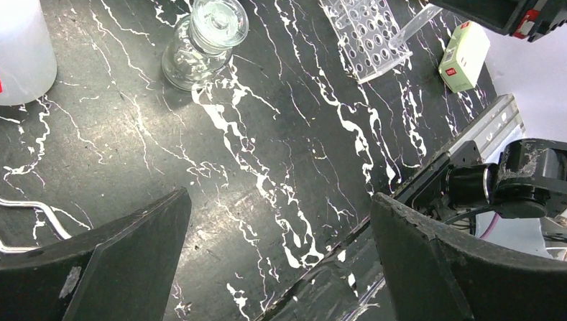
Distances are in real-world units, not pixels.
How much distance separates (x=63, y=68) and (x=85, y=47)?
0.024m

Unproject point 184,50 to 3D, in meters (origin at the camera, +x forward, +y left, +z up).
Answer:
(0.220, 0.070, 0.078)

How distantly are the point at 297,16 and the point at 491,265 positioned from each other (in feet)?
1.119

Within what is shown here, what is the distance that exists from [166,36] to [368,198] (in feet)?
0.909

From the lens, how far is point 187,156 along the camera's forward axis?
10.56 inches

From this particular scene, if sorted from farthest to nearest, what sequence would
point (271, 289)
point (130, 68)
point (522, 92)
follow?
1. point (522, 92)
2. point (271, 289)
3. point (130, 68)

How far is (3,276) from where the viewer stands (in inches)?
2.03

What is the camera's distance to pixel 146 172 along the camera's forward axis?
24.9cm

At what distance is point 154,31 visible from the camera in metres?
0.266

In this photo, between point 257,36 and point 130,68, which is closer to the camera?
point 130,68

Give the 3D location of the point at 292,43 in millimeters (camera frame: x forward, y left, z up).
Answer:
(343, -10, 129)

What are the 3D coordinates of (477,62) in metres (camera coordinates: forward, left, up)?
(0.486, -0.306, 0.155)

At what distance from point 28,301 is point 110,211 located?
7.70 inches

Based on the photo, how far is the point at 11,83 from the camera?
0.176 m

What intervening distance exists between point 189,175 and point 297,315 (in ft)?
0.575

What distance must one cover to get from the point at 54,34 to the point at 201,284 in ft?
0.738

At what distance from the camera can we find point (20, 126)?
8.29 inches

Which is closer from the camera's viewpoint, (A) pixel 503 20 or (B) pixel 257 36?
(A) pixel 503 20

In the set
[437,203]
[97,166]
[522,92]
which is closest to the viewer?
[97,166]

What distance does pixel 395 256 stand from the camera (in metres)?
0.116

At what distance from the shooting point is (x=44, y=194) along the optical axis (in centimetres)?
21.3

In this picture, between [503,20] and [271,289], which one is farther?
[271,289]

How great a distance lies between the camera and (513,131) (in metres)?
0.602
